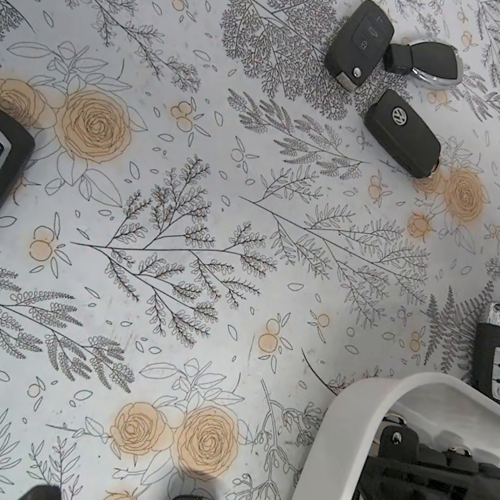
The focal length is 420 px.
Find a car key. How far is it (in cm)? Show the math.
Pixel: (357, 49)
Endpoints: (339, 29), (379, 61)
Size in the image = √((379 − 339)² + (61 − 29)²) = 51 px
Actual size ≈ 3.5 cm
Distance from the camera = focal length × actual size ÷ size in the image = 420 × 3.5 ÷ 51 = 28.8 cm
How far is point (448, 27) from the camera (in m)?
0.352
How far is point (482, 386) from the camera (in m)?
0.314
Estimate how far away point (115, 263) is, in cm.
23.5
